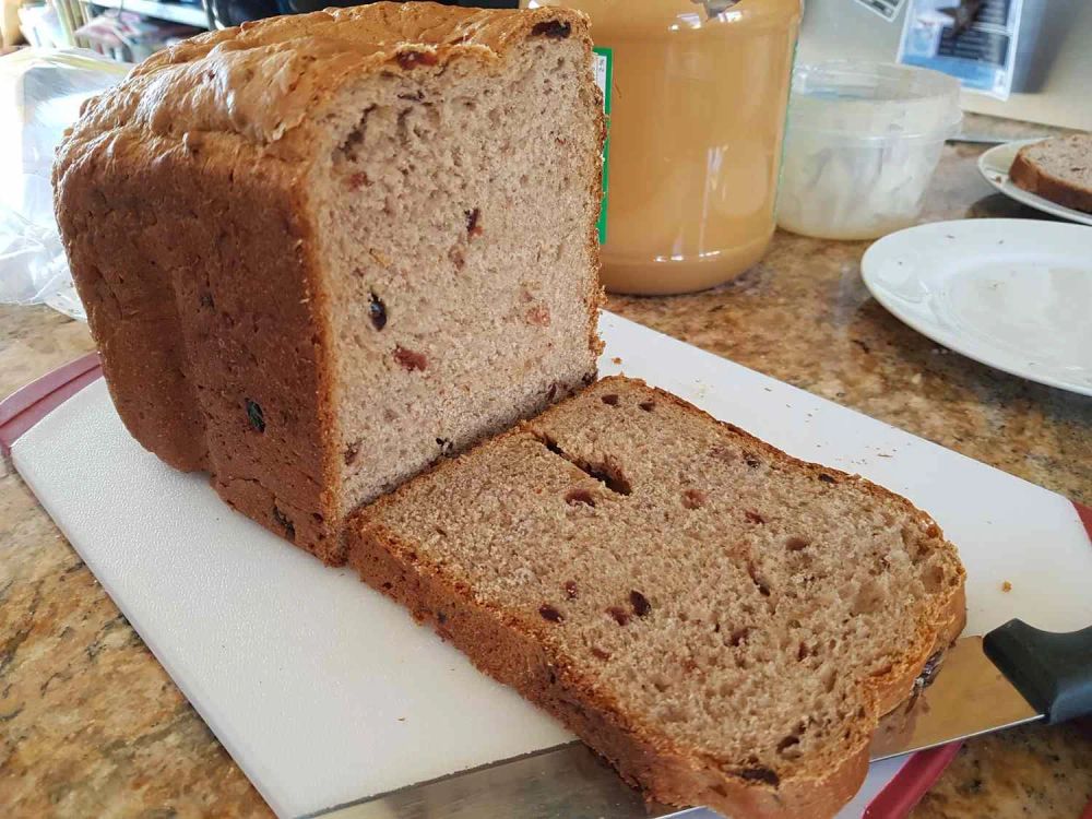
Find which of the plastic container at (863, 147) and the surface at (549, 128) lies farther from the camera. The plastic container at (863, 147).
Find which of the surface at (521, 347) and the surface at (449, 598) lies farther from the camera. The surface at (521, 347).
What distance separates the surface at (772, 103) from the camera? About 61.9 centimeters.
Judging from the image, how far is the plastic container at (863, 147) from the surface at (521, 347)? About 28.8 centimeters.
